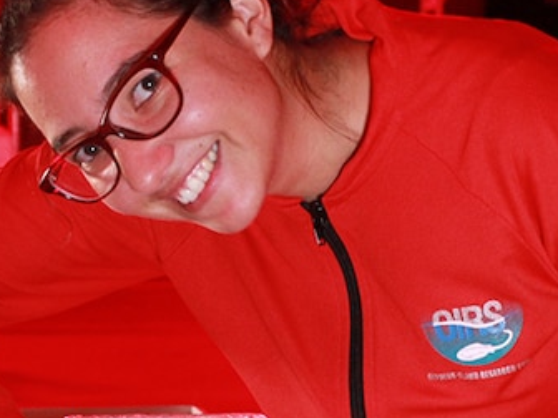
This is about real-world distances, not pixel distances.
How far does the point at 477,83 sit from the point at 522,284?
0.15 m

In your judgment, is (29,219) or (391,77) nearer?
(391,77)

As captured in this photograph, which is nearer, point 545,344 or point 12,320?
point 545,344

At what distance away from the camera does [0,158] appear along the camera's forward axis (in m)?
3.59

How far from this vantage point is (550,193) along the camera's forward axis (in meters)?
1.04

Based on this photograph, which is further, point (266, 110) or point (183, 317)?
point (183, 317)

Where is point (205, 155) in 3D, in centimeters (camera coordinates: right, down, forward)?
(-5, -4, 104)

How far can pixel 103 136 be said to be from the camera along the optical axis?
3.31 feet

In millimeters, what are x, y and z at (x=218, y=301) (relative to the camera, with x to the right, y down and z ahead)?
(-52, 79, 1284)

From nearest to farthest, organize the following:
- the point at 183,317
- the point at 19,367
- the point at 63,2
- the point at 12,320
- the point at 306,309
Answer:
the point at 63,2
the point at 306,309
the point at 12,320
the point at 19,367
the point at 183,317

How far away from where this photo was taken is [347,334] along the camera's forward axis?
3.86ft

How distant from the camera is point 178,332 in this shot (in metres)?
5.07

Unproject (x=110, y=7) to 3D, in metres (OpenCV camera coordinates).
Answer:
(-0.11, -0.14, 1.01)

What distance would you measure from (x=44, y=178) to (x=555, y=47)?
387mm

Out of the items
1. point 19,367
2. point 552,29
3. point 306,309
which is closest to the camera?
point 306,309

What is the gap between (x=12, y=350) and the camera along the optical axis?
465cm

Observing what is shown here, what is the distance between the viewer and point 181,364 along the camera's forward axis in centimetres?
451

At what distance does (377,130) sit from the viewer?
110 centimetres

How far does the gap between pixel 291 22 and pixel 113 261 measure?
1.24 feet

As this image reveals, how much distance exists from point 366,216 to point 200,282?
0.23 m

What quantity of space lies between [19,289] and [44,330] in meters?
3.66

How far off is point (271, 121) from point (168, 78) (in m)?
0.10

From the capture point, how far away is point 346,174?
1.12 metres
